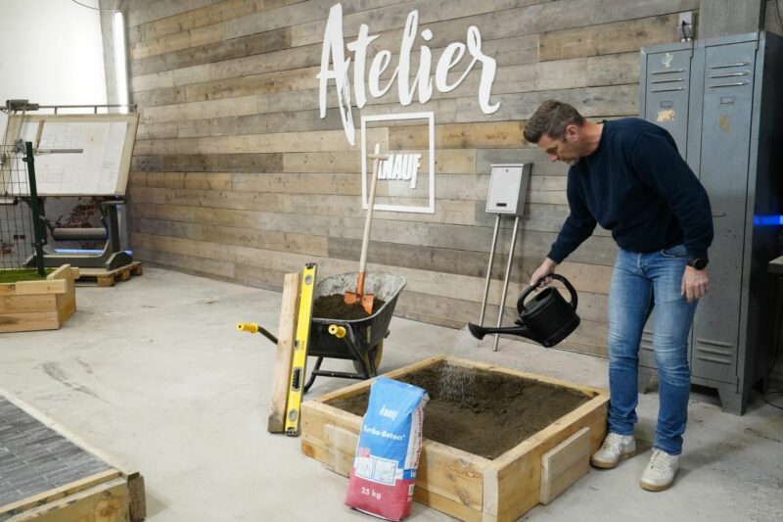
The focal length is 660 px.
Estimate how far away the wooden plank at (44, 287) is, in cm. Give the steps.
Edges: (14, 287), (68, 286)
Physical size ≈ 39.3 cm
Size in the image = √((68 − 14)² + (287 − 286)²) = 54 px
Depth = focal length × physical size / size in the image = 660 × 39.3 / 54 = 480.3 cm
